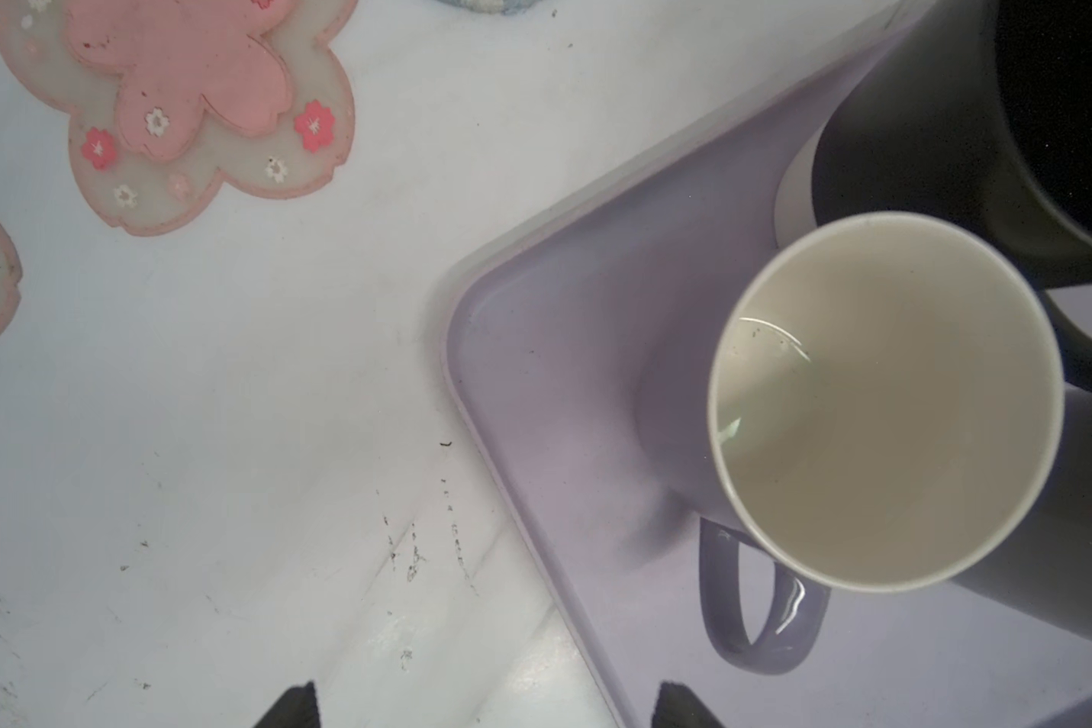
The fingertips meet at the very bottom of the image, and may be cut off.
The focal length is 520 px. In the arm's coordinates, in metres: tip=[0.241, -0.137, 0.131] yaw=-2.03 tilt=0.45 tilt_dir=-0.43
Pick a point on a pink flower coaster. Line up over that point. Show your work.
Pink flower coaster: pixel (192, 73)
Spot straight below the gripper: (494, 549)
Gap right in the image ≈ -0.123 m
Gap up in the image ≈ 0.187 m
Image right, in the arm's axes = (cos(yaw), sin(yaw)) = (cos(-2.03), sin(-2.03)) = (-0.443, -0.896)
Image up, in the arm's axes = (-sin(yaw), cos(yaw)) = (0.896, -0.443)
Move = gap right × image right + gap up × image up = -0.123 × (-0.443, -0.896) + 0.187 × (0.896, -0.443) = (0.222, 0.027) m
Target = tip + move = (0.241, -0.137) + (0.222, 0.027) = (0.463, -0.110) m
Distance to move = √(0.222² + 0.027²) = 0.224 m
Lined up before the move (within 0.02 m)? 0.224 ≥ 0.02, so no
